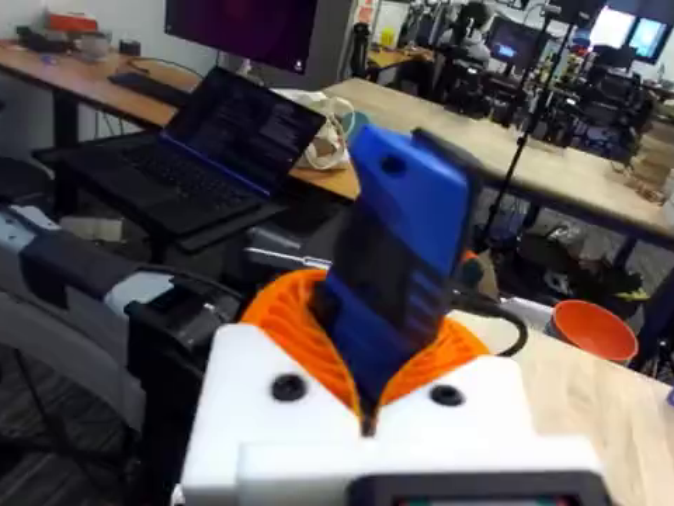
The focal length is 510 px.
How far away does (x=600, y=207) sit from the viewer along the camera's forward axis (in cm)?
198.3

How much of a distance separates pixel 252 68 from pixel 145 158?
114.8cm

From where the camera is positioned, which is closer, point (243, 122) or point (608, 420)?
point (608, 420)

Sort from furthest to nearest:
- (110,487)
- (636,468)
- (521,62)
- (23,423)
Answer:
(521,62), (23,423), (110,487), (636,468)

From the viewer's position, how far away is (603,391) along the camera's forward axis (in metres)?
0.76

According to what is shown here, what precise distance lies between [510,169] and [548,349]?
1336 millimetres

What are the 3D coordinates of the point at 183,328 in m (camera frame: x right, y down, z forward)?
(-0.110, 0.054, 0.371)

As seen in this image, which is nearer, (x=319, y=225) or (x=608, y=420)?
(x=608, y=420)

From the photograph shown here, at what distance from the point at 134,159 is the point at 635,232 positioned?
1.82 meters

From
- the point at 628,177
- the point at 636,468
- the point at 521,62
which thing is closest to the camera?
the point at 636,468

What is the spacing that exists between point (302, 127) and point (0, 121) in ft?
5.42

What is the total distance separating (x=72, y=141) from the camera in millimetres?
2290

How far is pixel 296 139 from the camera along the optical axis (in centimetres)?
100.4

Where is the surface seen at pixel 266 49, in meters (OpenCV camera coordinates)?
(-0.255, -0.733, 1.846)

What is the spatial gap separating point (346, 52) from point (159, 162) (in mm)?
2255

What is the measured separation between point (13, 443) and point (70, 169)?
2.940ft

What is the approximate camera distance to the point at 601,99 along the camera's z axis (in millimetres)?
4755

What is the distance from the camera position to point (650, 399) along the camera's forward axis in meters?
0.77

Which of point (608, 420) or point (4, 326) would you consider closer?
point (4, 326)

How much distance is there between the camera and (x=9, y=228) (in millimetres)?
429

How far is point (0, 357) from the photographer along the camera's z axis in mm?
1658

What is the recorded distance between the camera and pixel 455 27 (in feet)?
11.06

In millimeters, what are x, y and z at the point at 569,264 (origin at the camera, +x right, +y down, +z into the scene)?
(1122, 57, 2456)
